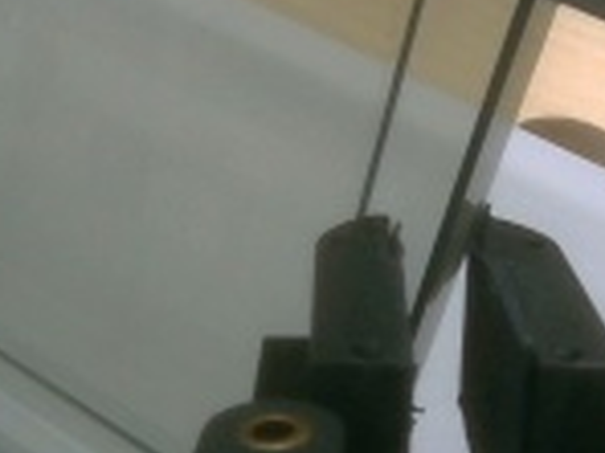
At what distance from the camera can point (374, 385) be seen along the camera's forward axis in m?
0.076

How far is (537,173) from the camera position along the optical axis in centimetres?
26.8

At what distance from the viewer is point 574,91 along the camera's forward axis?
0.325m

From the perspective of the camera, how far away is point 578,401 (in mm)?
73

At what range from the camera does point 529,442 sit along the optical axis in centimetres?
7.6

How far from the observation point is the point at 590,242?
0.252 meters

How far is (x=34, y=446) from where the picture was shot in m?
0.202

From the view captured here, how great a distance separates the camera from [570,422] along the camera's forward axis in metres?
0.074
